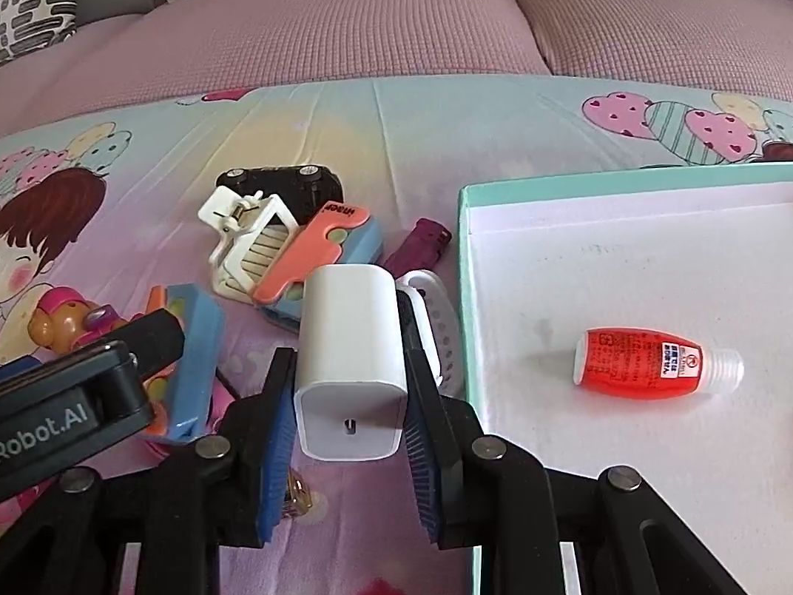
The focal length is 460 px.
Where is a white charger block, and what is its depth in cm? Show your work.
Pixel: (353, 362)
Opposite edges: (297, 363), (405, 363)
Span in pixels = 405 - 297 = 108 px
True span: about 2.7 cm
Distance from the camera = focal length * true span / span in pixels = 460 * 2.7 / 108 = 11.5 cm
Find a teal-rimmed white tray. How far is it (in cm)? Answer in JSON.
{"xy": [618, 194], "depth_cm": 19.7}
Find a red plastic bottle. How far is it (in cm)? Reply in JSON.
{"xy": [658, 362], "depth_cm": 13.5}
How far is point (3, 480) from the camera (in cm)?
6.4
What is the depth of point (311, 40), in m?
0.45
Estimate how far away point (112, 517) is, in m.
0.06
